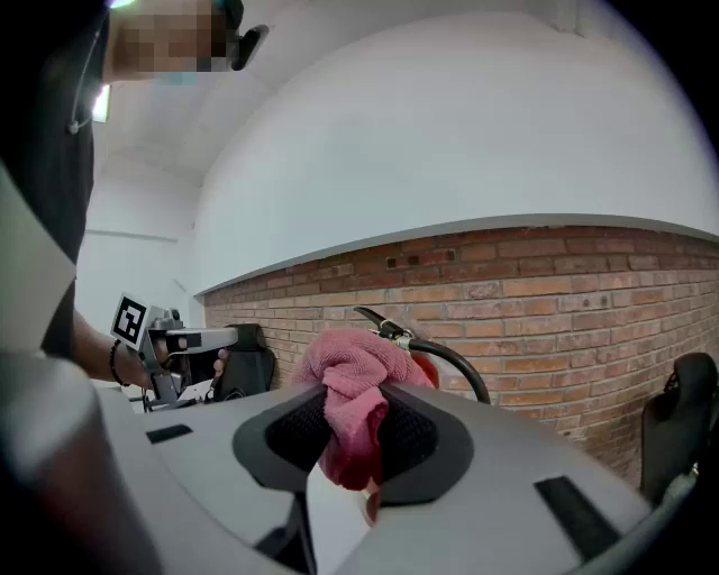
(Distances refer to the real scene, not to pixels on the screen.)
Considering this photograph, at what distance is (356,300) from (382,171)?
0.448 metres

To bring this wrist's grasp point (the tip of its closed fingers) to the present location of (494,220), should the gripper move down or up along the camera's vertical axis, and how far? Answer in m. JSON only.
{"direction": "up", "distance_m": 0.235}

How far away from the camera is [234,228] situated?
0.883 meters

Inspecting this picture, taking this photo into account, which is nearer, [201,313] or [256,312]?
[256,312]

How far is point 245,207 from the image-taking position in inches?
32.12

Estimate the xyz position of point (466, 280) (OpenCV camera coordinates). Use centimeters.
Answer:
(33.4, -4.4, 46.4)

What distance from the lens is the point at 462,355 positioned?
1.528 ft

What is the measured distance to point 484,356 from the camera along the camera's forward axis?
0.433 meters

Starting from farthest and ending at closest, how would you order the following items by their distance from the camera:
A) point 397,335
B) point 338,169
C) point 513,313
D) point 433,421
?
1. point 338,169
2. point 513,313
3. point 397,335
4. point 433,421

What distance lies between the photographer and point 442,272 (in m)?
0.499

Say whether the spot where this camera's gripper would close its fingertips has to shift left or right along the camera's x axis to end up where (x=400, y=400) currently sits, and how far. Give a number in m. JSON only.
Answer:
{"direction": "right", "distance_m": 0.028}

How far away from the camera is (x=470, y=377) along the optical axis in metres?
0.154

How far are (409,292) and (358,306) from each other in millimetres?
197

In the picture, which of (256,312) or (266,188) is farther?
(256,312)

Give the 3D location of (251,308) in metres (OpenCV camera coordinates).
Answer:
(-0.715, 0.092, 1.048)

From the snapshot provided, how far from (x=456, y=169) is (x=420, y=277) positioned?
0.332m

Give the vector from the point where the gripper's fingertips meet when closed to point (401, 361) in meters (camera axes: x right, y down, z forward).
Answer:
(0.035, -0.012, -0.006)

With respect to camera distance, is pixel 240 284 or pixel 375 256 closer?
pixel 375 256

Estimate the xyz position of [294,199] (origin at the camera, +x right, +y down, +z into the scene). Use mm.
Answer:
(-247, -383, 610)

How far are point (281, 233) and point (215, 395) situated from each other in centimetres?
109.4

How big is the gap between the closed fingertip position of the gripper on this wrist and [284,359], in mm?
911

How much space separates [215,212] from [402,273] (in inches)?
62.63

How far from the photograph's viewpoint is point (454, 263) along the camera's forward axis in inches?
18.92

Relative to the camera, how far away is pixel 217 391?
82.0cm

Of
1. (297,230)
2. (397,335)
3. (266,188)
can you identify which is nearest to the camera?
(397,335)

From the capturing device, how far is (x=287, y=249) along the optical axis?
0.628m

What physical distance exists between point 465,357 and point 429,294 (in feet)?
0.755
